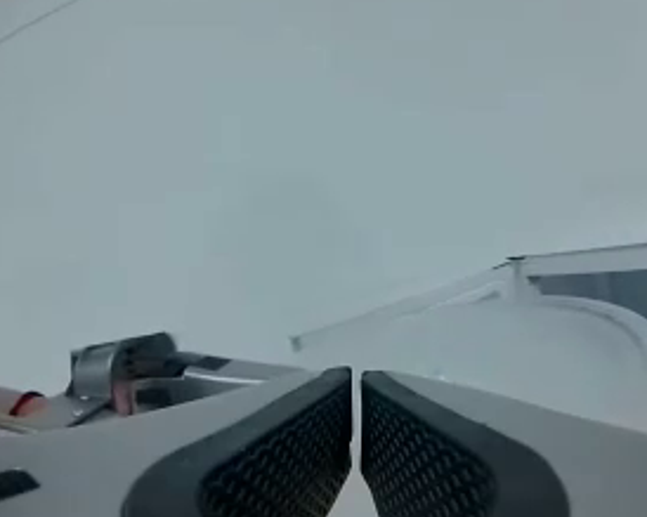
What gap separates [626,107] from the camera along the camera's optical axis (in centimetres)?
78.8

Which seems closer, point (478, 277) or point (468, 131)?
point (478, 277)

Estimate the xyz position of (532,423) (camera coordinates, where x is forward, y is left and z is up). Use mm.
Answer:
(73, -47, -40)

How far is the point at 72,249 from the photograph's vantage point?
915 mm

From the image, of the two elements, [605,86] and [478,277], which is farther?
[605,86]

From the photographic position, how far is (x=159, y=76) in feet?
2.849

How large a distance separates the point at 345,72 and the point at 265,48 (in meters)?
0.230

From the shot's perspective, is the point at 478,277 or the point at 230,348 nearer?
the point at 478,277

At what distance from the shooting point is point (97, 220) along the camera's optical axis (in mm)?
904

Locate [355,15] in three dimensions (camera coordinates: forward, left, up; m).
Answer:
(0.824, -0.078, 0.656)

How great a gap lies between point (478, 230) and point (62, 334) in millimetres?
1179

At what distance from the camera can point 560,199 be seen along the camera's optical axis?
0.822m

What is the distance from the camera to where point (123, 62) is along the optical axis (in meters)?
0.873

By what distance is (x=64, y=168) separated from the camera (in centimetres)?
90.3

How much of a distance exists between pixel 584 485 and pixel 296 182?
850mm

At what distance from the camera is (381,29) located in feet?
2.699

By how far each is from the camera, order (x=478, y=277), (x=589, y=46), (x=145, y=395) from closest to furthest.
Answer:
1. (x=145, y=395)
2. (x=478, y=277)
3. (x=589, y=46)

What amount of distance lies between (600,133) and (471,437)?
111.8cm

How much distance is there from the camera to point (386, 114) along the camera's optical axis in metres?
0.837

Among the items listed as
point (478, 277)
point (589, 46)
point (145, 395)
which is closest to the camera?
point (145, 395)

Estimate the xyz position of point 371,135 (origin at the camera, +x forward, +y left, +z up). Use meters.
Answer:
(0.842, -0.119, 0.303)

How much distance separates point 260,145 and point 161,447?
2.833ft

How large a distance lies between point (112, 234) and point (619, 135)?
1464mm
